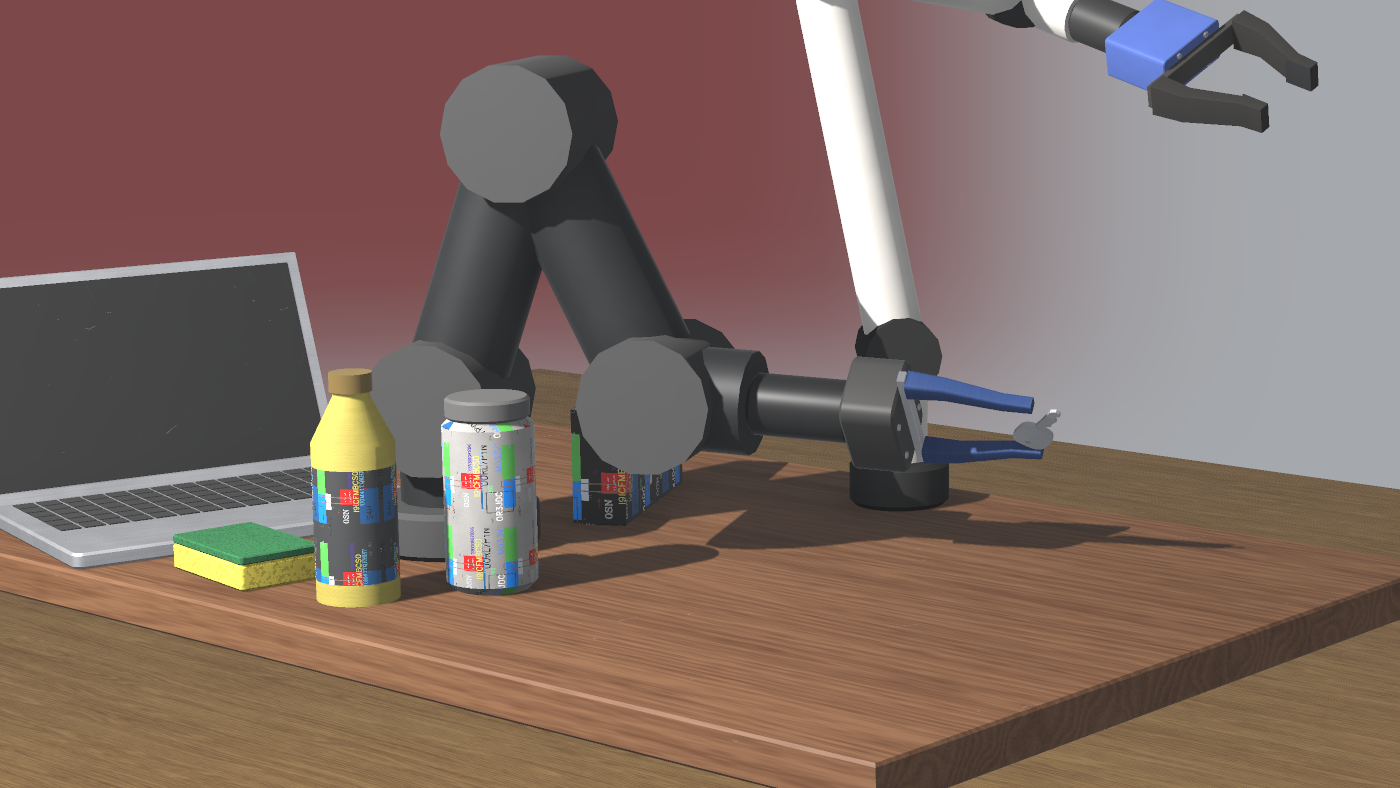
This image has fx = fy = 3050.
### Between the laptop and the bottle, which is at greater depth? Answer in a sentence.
The laptop is the more distant one.

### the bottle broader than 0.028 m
yep

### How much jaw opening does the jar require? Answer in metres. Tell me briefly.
About 0.06 m across.

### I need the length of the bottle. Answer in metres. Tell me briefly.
About 0.16 m.

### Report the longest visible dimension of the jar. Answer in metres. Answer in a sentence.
That's around 0.14 m.

